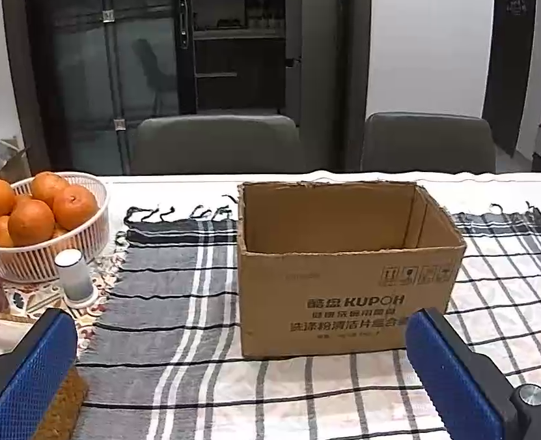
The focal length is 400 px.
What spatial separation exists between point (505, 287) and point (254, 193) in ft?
1.33

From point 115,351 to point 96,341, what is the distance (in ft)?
0.10

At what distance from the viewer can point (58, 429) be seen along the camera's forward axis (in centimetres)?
30.3

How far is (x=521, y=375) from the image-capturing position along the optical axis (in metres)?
0.39

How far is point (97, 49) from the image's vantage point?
59.55 inches

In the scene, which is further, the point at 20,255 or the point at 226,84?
the point at 226,84

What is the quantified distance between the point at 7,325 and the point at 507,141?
11.854 ft

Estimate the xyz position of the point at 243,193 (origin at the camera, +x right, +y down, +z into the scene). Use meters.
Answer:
(-0.032, -0.031, 0.472)

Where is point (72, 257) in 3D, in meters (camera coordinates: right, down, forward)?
(-0.255, 0.052, 0.474)

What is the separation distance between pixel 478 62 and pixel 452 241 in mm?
1507

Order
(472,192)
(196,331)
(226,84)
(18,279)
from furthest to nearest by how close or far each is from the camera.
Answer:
1. (226,84)
2. (472,192)
3. (18,279)
4. (196,331)

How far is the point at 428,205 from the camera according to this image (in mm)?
461

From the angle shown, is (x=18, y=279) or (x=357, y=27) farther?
(x=357, y=27)

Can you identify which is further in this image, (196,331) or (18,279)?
(18,279)

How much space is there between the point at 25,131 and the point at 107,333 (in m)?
1.55

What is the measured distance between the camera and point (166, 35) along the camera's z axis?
150.7cm

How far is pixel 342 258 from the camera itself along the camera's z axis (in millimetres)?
362

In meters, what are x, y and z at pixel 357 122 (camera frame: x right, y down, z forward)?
(0.373, -0.412, 1.647)

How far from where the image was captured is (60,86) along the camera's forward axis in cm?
158.7

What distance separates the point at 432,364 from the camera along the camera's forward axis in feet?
0.33

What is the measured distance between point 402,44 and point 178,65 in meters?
0.94

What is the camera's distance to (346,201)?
0.50m

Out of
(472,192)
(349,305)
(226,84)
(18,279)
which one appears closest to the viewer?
(349,305)
